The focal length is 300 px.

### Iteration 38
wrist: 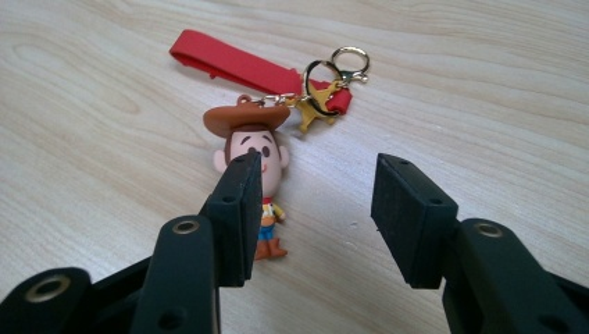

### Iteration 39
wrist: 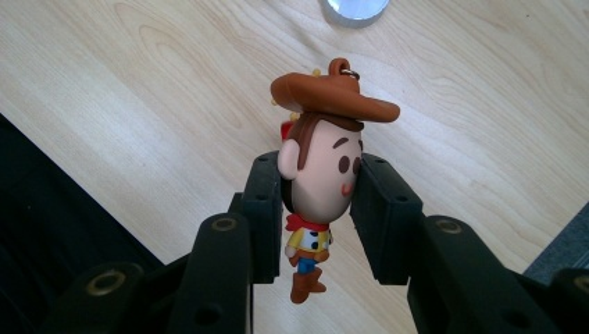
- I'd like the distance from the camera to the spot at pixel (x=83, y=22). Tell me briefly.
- The spot at pixel (x=83, y=22) sits about 264 millimetres away.
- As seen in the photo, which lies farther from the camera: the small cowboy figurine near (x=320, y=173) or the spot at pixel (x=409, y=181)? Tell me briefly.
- The spot at pixel (x=409, y=181), it's more distant.
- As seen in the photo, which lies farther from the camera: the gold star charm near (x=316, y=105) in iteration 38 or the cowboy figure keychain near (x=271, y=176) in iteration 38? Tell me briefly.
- The gold star charm is farther.
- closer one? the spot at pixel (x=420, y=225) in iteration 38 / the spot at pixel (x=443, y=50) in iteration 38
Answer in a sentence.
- It looks like the spot at pixel (x=420, y=225) in iteration 38 is nearer.
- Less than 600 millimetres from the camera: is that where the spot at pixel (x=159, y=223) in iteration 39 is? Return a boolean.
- True
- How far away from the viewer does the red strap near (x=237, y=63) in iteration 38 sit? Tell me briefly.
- It's about 168 millimetres away.
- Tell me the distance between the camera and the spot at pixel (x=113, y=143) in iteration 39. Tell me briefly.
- That's 265 millimetres.
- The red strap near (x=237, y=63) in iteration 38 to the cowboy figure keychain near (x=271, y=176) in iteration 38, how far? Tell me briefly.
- Best guess: 79 millimetres.
